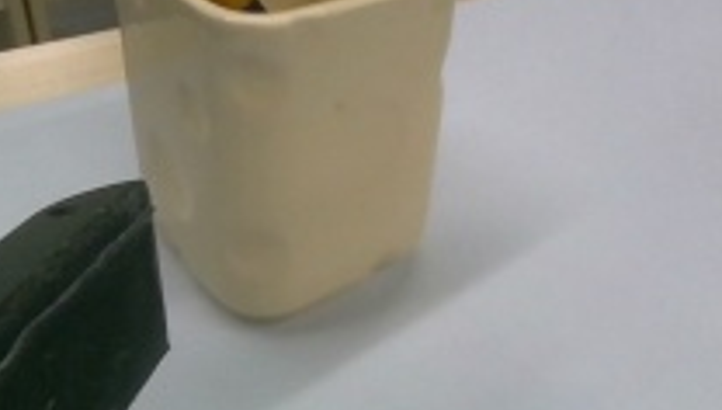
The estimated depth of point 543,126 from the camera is 35.7 cm.
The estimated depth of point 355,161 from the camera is 22.4 cm.
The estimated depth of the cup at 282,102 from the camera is 19.5 cm.
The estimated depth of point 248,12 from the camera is 22.6 cm.
